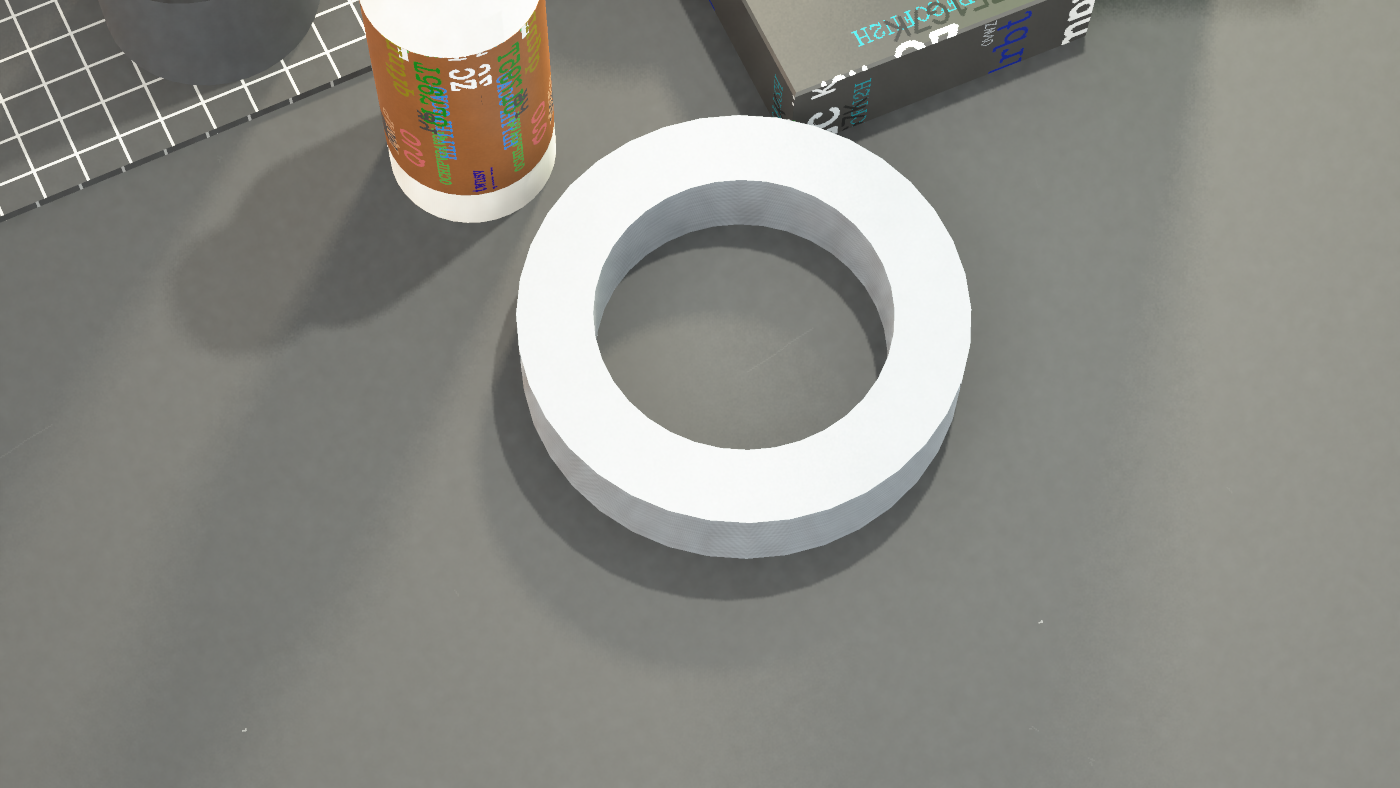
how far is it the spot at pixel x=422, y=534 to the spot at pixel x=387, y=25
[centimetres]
12.9 centimeters.
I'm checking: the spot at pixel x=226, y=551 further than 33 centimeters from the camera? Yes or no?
Yes.
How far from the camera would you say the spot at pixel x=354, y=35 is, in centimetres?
71.3 centimeters.
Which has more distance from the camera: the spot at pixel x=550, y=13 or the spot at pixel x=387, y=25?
The spot at pixel x=550, y=13.
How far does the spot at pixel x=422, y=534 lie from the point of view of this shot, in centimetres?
65.5 centimeters.
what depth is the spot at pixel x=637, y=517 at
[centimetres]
64.5 centimeters.
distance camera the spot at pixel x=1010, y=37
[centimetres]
70.0 centimeters.
